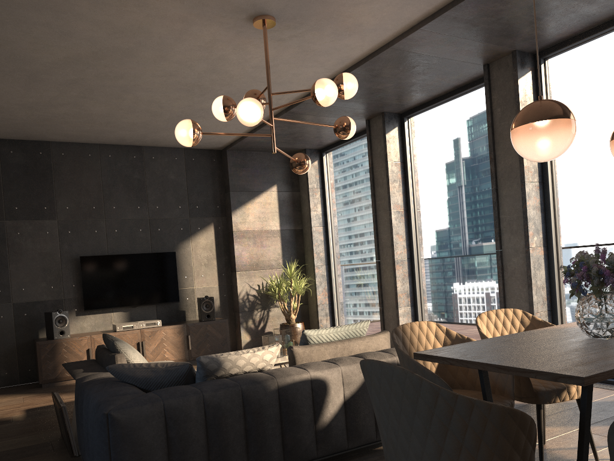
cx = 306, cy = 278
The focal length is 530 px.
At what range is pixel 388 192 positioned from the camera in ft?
21.4

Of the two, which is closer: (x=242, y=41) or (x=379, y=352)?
(x=379, y=352)

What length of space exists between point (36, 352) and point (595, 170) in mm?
6272

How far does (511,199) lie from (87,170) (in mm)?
5301

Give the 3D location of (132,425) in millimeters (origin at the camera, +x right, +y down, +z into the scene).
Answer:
(-818, 685, 2486)

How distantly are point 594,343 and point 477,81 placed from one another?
13.6 feet

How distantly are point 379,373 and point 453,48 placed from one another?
12.8 ft

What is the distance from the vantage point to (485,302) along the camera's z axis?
18.7 ft

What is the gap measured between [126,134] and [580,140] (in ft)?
17.1

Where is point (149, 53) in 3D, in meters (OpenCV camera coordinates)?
(-1.32, -1.88, 4.43)

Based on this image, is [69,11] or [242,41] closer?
[69,11]

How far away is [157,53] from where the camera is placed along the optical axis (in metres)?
4.44

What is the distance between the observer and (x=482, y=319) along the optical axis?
122 inches

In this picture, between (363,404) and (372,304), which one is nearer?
(363,404)

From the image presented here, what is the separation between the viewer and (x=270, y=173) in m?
8.18

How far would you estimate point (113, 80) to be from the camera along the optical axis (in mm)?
4957

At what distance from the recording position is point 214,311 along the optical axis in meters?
7.36

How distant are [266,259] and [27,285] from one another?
3257 mm

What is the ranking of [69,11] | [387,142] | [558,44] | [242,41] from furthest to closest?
[387,142] > [558,44] > [242,41] > [69,11]

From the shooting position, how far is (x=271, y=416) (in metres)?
2.85

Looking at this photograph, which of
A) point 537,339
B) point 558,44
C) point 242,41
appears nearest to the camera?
point 537,339

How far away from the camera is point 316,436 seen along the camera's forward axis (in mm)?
3011

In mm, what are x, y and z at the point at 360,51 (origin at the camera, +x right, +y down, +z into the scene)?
(477, -2024, 4709)
